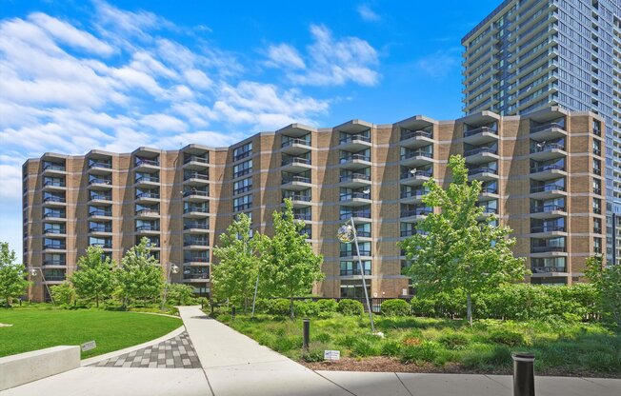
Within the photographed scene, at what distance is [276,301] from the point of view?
33844 millimetres

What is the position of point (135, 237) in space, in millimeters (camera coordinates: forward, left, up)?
(67000, 26671, -6032)

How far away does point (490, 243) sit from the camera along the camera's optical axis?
858 inches

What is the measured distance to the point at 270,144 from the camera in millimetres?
57188

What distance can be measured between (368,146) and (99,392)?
151ft

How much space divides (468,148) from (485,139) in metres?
2.48

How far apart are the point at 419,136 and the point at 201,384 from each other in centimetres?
4411

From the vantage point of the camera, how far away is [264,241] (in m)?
29.0

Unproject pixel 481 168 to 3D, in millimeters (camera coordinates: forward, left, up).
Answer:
(50000, -19470, 3417)

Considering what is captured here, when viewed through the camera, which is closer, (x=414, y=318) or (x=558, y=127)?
(x=414, y=318)

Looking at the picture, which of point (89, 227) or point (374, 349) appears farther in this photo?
point (89, 227)

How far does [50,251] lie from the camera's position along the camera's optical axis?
2692 inches

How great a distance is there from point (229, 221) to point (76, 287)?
70.1 ft

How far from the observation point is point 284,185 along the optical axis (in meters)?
54.7

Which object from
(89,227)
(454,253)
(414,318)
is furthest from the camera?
(89,227)

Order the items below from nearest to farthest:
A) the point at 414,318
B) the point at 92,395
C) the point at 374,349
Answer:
the point at 92,395 → the point at 374,349 → the point at 414,318

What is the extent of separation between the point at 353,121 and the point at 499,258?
109 ft

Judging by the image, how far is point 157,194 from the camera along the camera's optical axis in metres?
66.9

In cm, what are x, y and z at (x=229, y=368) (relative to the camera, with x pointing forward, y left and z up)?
(1241, 230, -483)

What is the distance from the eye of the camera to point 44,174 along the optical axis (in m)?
69.9

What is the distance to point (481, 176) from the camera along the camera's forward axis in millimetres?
48938

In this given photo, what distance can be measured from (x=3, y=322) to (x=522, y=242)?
1866 inches

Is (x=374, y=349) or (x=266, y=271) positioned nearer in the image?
(x=374, y=349)
